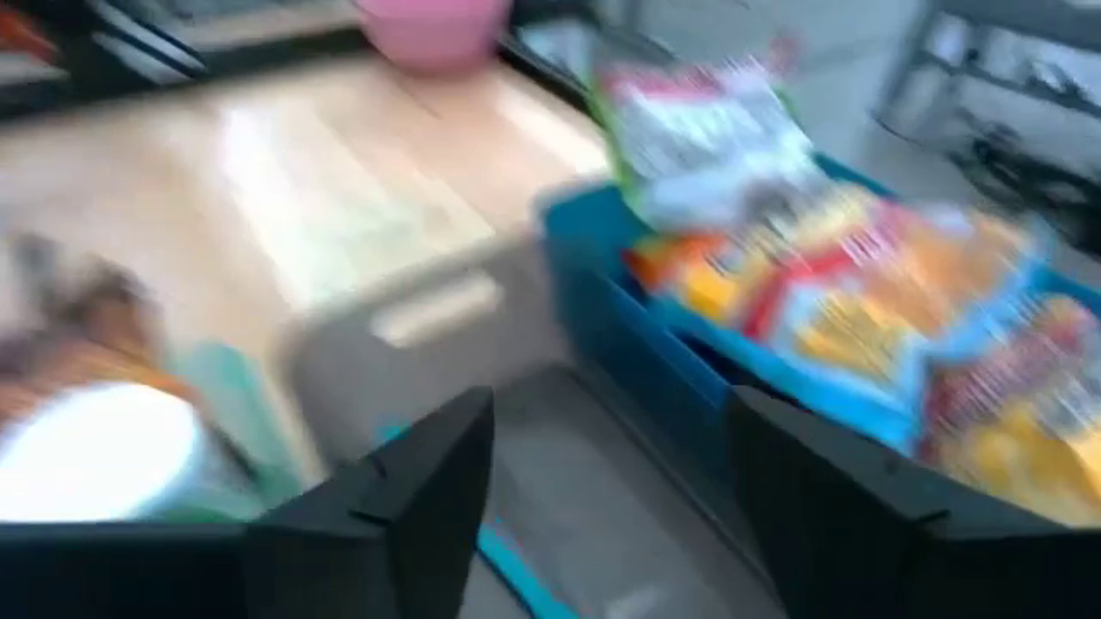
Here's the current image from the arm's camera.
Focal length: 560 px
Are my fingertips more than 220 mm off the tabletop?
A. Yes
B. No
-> B
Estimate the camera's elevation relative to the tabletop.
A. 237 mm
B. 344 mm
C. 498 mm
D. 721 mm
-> A
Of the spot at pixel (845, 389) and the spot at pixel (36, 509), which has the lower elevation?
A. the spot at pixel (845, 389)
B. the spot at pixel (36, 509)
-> A
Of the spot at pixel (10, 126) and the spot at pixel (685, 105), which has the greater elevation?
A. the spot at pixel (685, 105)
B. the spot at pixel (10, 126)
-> A
